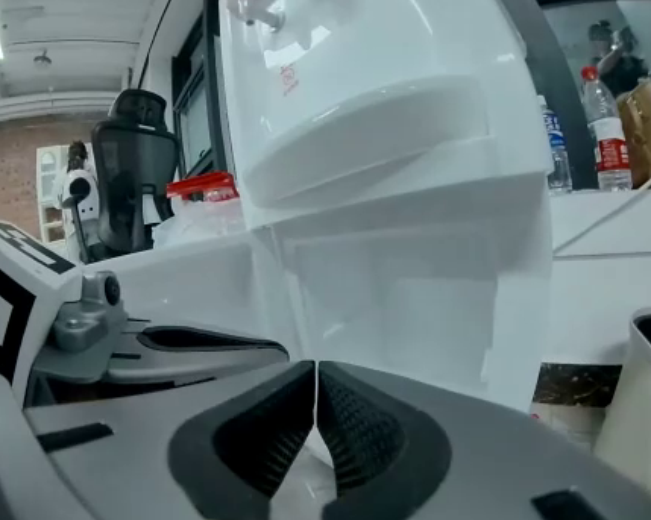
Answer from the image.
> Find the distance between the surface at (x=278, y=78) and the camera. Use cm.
21.7 cm
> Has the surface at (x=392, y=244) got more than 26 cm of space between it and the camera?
Yep
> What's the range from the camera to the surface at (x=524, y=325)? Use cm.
13.4 cm
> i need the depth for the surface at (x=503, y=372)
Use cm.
15.1 cm
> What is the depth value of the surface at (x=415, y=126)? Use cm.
10.8 cm
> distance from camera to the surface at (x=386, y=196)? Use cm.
14.0 cm
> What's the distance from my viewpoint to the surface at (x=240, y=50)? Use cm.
21.8 cm
